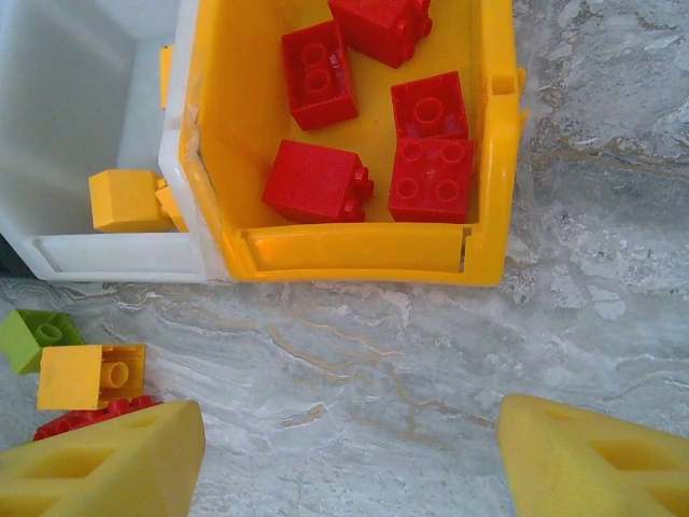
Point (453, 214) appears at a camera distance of 17cm.
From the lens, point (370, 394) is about 20cm away.
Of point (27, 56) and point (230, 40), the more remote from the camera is point (27, 56).
